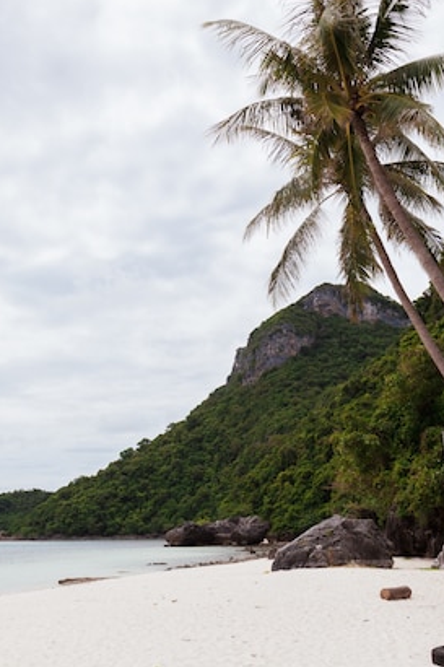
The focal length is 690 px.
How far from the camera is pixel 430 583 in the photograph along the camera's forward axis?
14388mm

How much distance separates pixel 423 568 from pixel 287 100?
1335cm

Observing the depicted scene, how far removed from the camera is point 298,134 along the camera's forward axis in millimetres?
11814

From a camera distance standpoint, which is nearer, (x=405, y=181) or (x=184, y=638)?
(x=184, y=638)

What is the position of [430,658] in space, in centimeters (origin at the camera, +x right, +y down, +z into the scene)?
(228, 356, 734)

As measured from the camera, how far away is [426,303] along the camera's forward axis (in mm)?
30487

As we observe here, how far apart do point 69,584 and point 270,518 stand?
110 ft

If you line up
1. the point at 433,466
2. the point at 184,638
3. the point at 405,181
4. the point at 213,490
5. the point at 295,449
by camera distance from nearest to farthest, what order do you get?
1. the point at 184,638
2. the point at 405,181
3. the point at 433,466
4. the point at 295,449
5. the point at 213,490

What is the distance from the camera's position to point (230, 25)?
1083 centimetres

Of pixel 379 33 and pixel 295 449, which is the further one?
pixel 295 449

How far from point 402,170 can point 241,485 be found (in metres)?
51.2

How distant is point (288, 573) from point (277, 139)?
10866 millimetres

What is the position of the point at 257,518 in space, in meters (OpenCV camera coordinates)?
(2.79, 14.43, 53.47)

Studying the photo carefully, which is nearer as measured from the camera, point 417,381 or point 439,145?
point 439,145

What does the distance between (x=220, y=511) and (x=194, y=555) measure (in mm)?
18632

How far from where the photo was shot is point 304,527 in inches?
1904

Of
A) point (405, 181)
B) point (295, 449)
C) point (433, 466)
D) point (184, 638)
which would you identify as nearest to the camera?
point (184, 638)

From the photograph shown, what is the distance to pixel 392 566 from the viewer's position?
752 inches

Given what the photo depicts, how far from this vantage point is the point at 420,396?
25.1 meters

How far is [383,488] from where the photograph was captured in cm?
2653

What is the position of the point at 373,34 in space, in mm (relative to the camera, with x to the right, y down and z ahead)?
(2339, -4588, 10875)

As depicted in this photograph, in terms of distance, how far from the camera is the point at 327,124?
10669 millimetres

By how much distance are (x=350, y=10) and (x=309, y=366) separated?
59933mm
